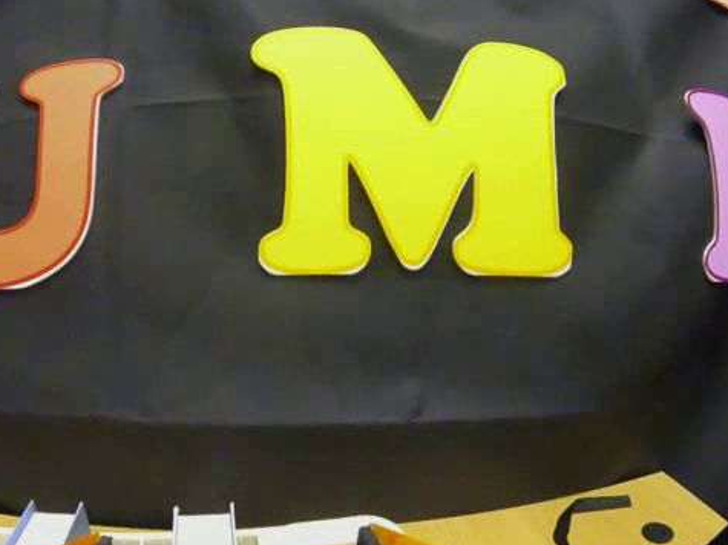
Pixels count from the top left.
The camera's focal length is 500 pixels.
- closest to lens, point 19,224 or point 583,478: point 19,224
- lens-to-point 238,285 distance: 47cm
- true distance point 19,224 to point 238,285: 25cm
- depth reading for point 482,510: 57cm
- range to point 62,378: 43cm
